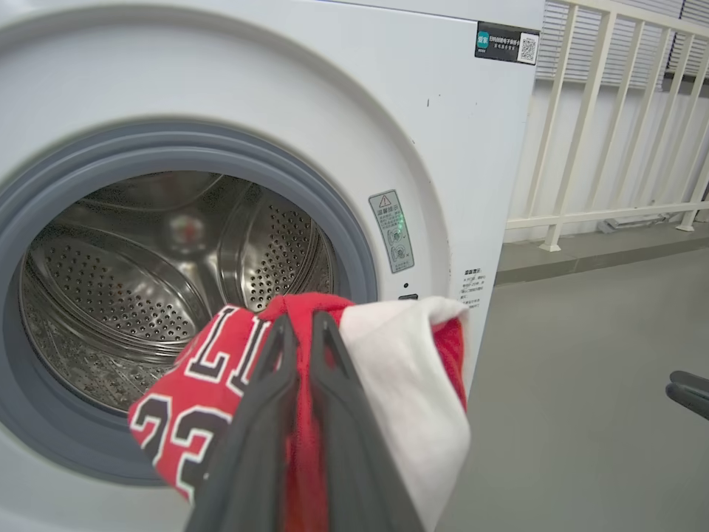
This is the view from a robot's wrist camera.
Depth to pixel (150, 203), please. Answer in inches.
19.6 inches

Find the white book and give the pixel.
I don't see the white book anywhere in the frame.

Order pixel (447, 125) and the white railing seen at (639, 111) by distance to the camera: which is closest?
pixel (447, 125)

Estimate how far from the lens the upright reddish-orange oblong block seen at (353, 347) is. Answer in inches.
I'd need a view that shows the upright reddish-orange oblong block, and this one doesn't.

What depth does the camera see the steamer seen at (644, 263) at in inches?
The camera can't see the steamer from here.

